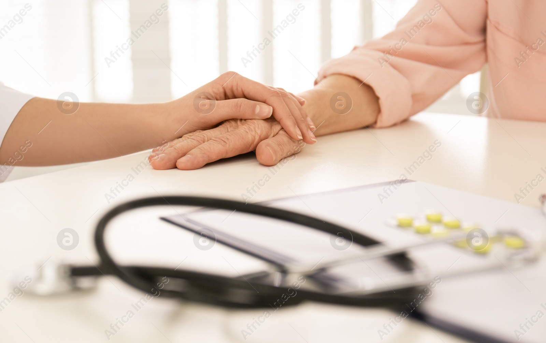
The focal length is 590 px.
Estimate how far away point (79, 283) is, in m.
0.532
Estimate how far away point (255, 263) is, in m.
0.570
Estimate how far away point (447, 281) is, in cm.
53.6
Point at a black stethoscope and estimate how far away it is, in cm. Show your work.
Location: (237, 285)
Endpoints: (70, 266), (417, 288)
Apparent size = √((417 - 70)² + (288 - 266)²) = 348 px
Physical size ≈ 30.0 cm
Distance from the camera = focal length × physical size / apparent size = 590 × 30.0 / 348 = 50.9 cm
